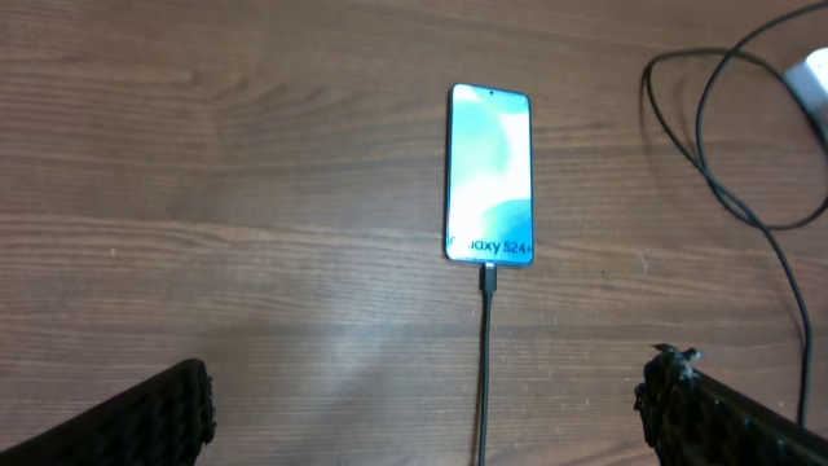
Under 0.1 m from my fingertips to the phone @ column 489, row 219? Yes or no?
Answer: No
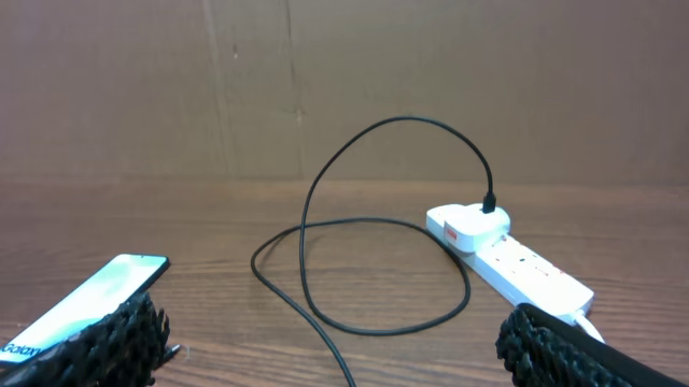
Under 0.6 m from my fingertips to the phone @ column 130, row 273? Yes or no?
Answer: Yes
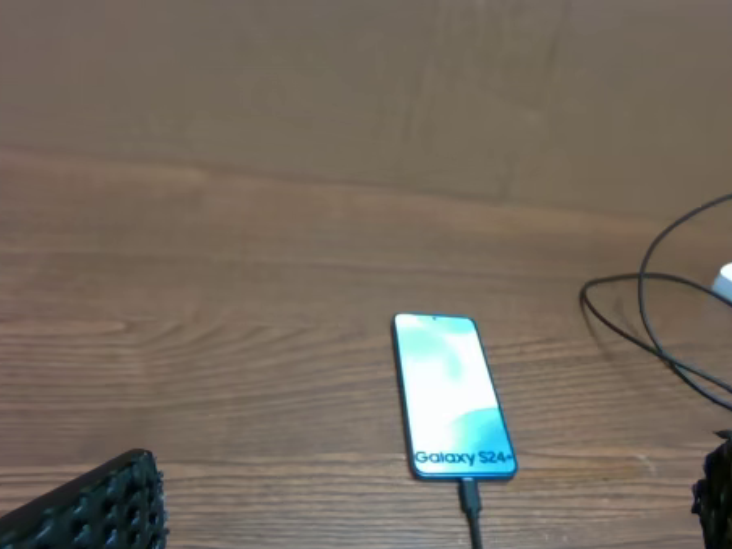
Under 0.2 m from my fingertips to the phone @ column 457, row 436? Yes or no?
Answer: No
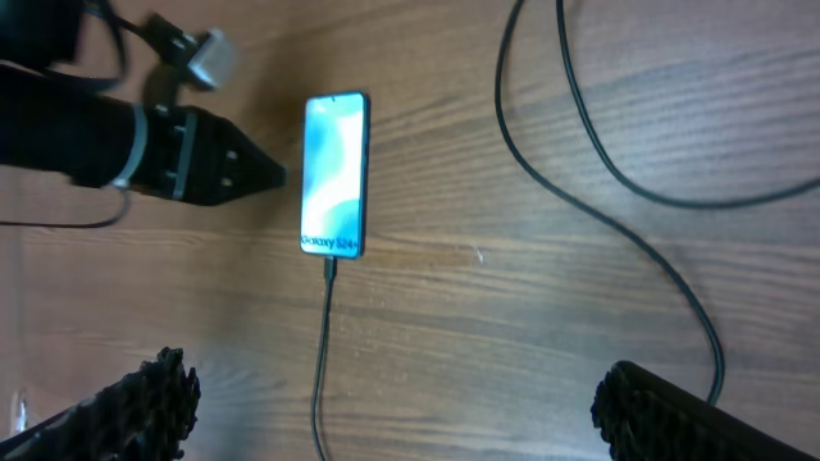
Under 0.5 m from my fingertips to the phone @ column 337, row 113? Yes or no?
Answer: Yes
